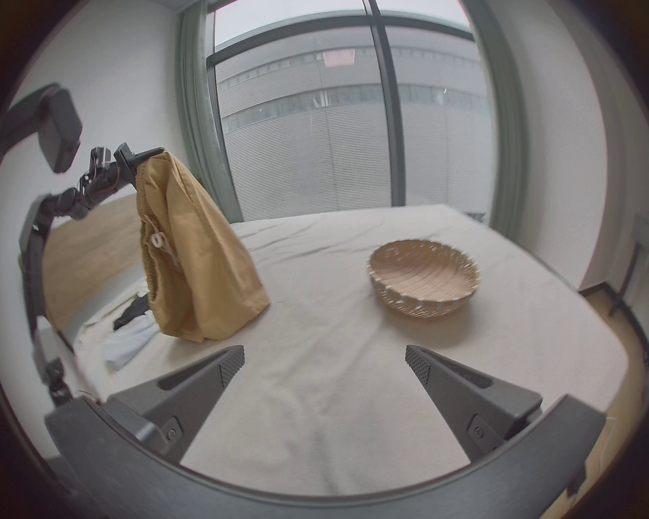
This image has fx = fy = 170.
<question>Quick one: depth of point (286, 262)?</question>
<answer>65.9 centimeters</answer>
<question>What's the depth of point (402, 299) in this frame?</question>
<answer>30.9 centimeters</answer>
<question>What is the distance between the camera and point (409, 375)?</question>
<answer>23.7 centimeters</answer>
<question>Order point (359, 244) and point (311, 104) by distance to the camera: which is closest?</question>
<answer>Point (359, 244)</answer>
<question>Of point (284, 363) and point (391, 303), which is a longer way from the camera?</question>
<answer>Point (391, 303)</answer>
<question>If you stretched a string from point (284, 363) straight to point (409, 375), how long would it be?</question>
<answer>22.6 centimeters</answer>
